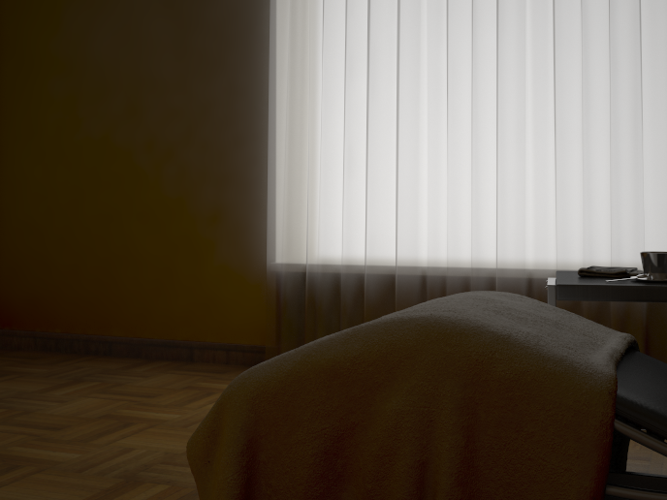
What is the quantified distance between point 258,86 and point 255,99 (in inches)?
2.4

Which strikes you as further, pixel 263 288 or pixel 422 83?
pixel 263 288

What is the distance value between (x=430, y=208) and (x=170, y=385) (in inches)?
51.0

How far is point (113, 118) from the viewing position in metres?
4.28

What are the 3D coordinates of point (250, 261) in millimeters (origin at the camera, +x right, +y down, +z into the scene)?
(-383, 49, 4004)

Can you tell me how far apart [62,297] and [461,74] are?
234 centimetres

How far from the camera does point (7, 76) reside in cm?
454

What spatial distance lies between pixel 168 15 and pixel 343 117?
1.11 meters

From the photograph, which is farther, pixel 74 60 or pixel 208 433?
pixel 74 60

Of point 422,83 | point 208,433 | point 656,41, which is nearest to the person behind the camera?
point 208,433

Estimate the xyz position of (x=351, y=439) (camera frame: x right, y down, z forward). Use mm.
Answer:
(36, 372, 1729)

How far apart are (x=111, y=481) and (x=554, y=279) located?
1443mm

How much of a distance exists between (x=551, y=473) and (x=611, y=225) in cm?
190

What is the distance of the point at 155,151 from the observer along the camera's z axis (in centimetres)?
419

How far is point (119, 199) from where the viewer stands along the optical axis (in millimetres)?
4282

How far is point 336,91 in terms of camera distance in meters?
3.72

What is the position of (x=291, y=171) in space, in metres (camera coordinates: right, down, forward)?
(-0.19, -0.35, 3.79)

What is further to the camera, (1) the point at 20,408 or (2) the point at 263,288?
(2) the point at 263,288

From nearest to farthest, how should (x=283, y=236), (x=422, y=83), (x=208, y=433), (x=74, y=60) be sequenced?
(x=208, y=433) < (x=422, y=83) < (x=283, y=236) < (x=74, y=60)

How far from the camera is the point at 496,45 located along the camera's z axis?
339cm

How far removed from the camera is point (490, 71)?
345 cm

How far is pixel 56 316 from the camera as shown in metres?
4.46

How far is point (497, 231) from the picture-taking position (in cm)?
342
